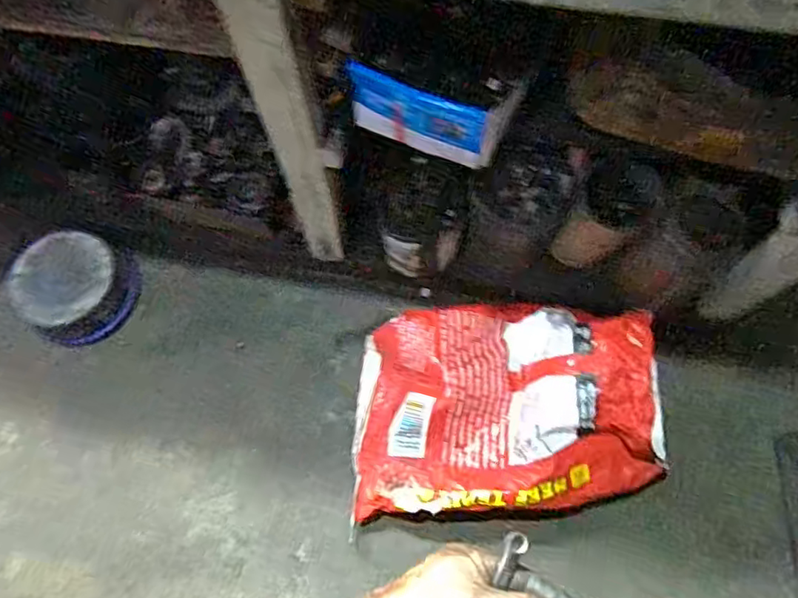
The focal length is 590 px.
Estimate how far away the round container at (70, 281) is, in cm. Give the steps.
Edges: (0, 281), (142, 281)
Physical span ~ 28.5 cm
Span in the image = 142 - 0 = 142 px
Depth = focal length * physical span / span in the image = 590 * 28.5 / 142 = 118.4 cm
